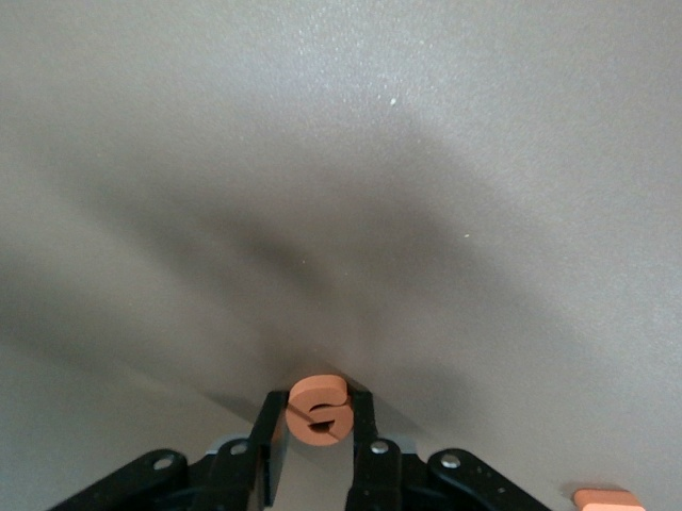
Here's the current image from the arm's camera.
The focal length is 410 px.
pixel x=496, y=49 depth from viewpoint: 0.12 m
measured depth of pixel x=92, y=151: 0.13 m
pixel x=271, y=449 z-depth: 0.13 m
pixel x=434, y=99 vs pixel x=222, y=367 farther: pixel x=222, y=367
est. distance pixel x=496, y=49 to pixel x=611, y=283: 0.09 m
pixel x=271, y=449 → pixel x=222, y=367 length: 0.04 m
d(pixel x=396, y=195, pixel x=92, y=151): 0.10 m
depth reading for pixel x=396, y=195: 0.13 m
